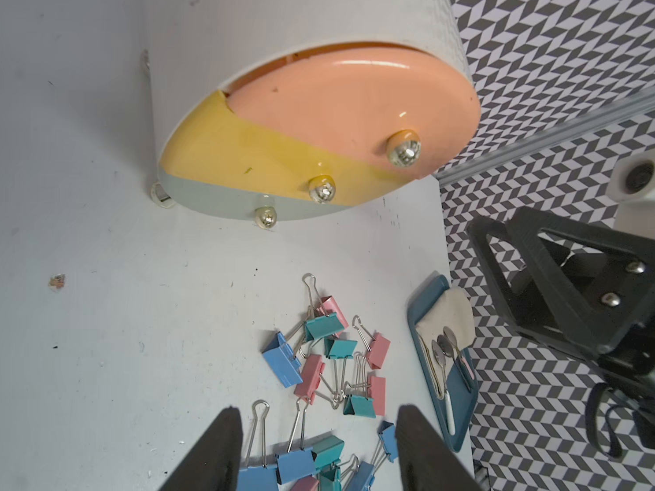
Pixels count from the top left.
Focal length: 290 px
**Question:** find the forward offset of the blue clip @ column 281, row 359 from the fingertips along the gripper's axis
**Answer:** 18.0 centimeters.

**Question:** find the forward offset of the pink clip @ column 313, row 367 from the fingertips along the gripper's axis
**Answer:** 20.5 centimeters.

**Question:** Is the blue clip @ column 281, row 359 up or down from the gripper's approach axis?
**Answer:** You'd move down.

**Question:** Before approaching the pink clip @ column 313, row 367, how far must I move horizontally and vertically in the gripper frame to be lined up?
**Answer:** Go 1.3 centimeters right and 20.9 centimeters down.

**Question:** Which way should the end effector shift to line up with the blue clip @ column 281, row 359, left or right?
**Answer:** Looks like left.

